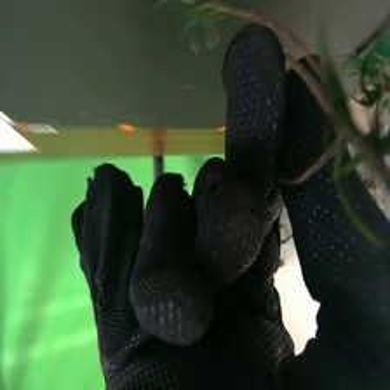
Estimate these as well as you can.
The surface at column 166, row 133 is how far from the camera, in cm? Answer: 28.9 cm
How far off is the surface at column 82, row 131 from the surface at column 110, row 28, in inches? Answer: 6.1 in
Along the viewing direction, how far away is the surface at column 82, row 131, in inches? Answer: 9.9 in
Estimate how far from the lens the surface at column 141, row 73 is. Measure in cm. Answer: 16.9 cm
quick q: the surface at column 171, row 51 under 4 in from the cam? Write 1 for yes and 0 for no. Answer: 0
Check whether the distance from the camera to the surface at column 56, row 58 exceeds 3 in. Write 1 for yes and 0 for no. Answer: 1
